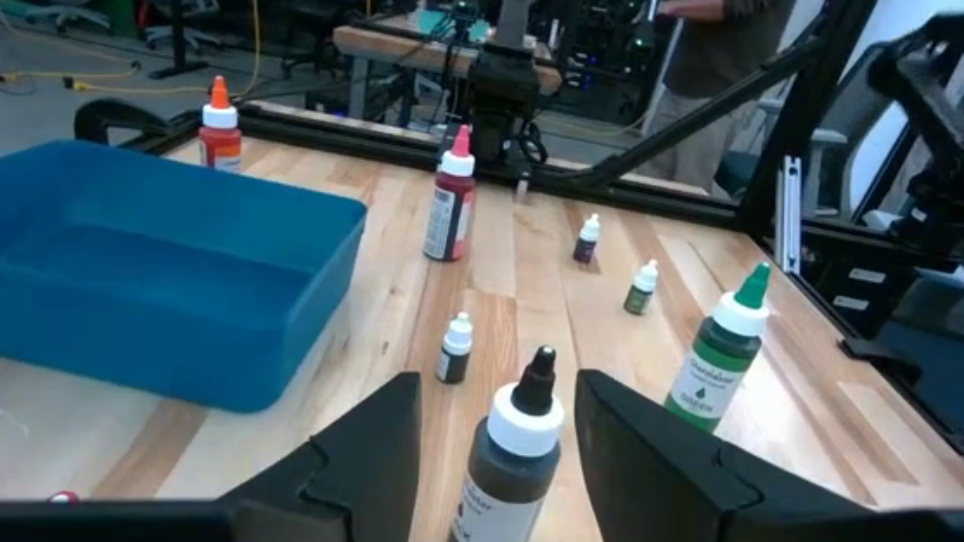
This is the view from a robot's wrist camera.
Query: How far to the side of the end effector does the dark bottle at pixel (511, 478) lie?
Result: It comes to 1.2cm right.
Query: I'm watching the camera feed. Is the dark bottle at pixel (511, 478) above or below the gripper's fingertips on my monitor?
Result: The dark bottle at pixel (511, 478) appears below the gripper's fingertips in the picture.
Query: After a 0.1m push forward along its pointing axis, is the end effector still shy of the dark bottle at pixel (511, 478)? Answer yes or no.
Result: No
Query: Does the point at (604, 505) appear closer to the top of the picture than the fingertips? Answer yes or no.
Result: No.
